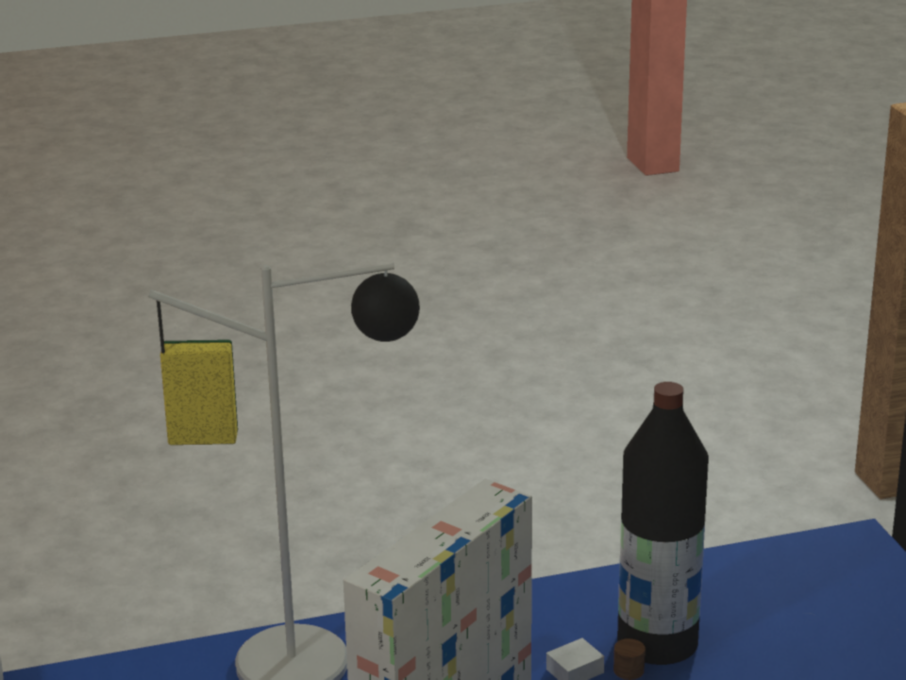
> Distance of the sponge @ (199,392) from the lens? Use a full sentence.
The sponge @ (199,392) appears at a camera distance of 1.81 m.
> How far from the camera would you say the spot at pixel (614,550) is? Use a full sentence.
Relative to the camera, the spot at pixel (614,550) sits at a depth of 3.26 m.
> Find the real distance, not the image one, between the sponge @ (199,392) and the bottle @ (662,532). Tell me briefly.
Straight-line distance, the sponge @ (199,392) to the bottle @ (662,532): 0.49 m.
